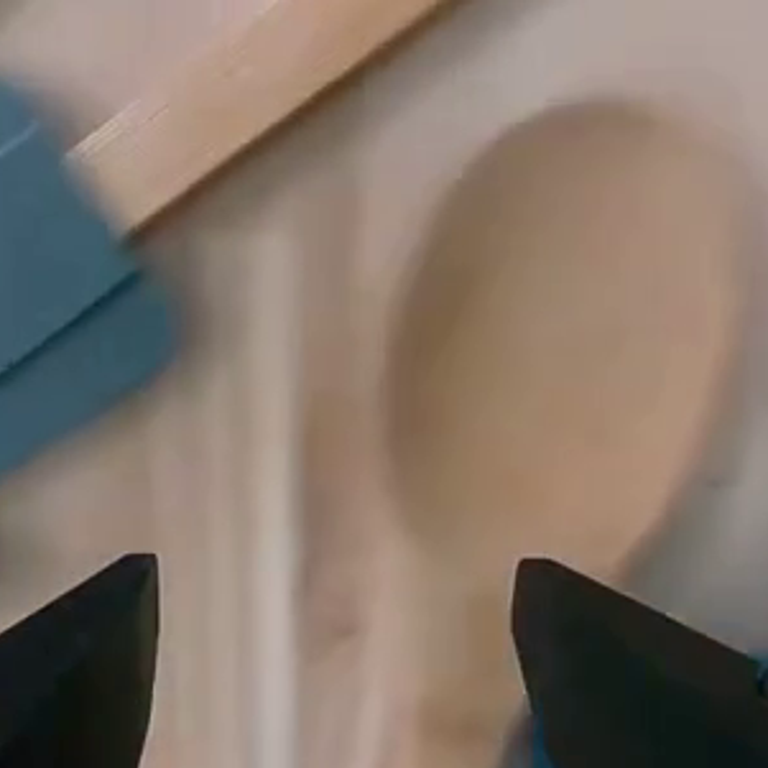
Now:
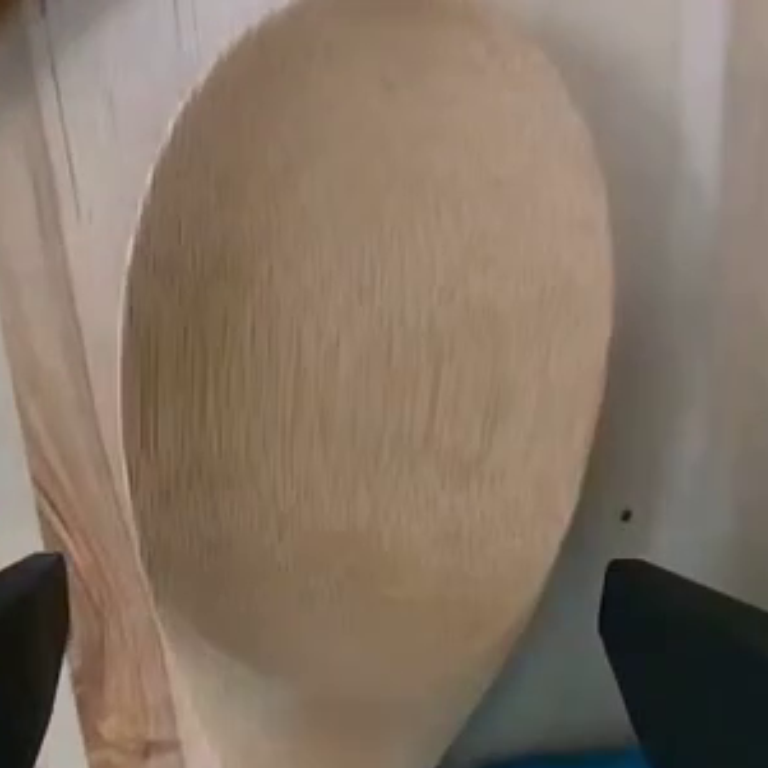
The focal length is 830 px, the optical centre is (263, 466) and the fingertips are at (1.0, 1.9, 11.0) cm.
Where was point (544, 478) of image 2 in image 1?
[667, 445]
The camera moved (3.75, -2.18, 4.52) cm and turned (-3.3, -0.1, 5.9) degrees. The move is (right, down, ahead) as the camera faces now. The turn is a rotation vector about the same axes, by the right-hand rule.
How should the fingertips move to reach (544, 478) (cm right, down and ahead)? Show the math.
In image 1: (667, 445)
Lens distortion: small
Corrected for the turn = (667, 445) rotated by (3.3, 0.1, -5.9) degrees = (664, 355)
Disparity in y = 355 − 478 = -123 px
Pixels from centre = 355 − 466 = -111 px
Depth = (focal length × move down − pixels from centre × move ahead) / disparity = (830 × (-2.18) − (-111) × 4.52) / (-123) = (-1809.4 − (-501.72)) / (-123) = -1307.68 / (-123) = 10.6 cm
Right of the camera = (x − centre x) × depth / focal length = (544 − 263) × 10.6 / 830 = 3.6 cm
Down from the camera = (y − centre y) × depth / focal length = (478 − 466) × 10.6 / 830 = 0.2 cm
From the fingertips = (right, down, depth) − fingertips = (3.6, 0.2, 10.6) − (1.0, 1.9, 11.0) = (2.6, -1.7, -0.4) cm
Is that point where the fingertips would close? maybe
